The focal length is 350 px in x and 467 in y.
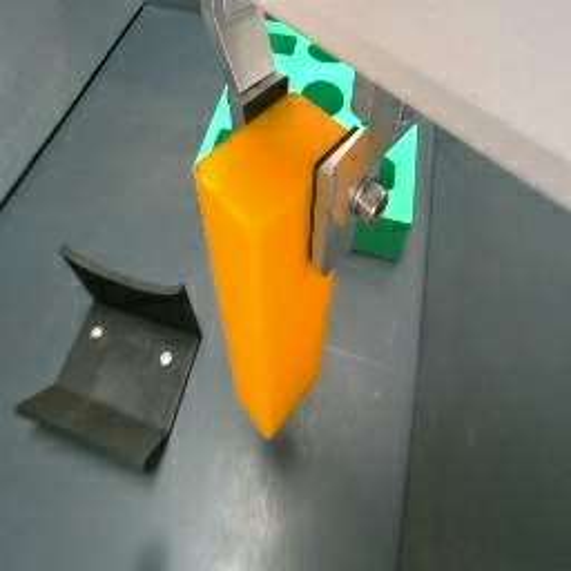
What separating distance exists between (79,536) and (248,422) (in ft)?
0.501

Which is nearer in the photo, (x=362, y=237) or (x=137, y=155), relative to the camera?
(x=362, y=237)

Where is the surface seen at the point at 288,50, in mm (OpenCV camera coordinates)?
(14, -246, 483)

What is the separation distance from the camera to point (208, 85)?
50.6cm

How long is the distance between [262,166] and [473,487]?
235mm

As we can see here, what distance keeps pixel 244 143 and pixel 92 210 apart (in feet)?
1.167

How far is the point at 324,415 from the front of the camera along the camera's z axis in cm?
31.7

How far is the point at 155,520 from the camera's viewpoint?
28.6cm

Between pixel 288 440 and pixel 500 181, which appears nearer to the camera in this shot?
pixel 288 440

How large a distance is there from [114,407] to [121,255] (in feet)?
0.442

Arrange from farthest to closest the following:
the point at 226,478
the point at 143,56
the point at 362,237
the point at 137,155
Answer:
the point at 143,56
the point at 137,155
the point at 362,237
the point at 226,478

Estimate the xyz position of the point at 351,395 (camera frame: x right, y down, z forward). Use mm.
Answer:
(67, 77, 323)

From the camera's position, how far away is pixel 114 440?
28.1 cm

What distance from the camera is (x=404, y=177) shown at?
36.1cm

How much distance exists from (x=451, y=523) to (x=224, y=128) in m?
0.356

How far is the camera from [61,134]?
47.2cm

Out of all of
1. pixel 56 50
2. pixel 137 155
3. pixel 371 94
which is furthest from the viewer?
pixel 56 50

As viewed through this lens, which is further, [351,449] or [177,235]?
[177,235]

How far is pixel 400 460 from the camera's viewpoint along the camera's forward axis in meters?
0.300

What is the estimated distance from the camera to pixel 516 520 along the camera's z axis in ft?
0.720

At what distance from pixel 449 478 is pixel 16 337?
0.415 m

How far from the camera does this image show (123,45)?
55.1 centimetres

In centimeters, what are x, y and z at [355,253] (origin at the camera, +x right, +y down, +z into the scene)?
(8.5, -2.7, 38.6)
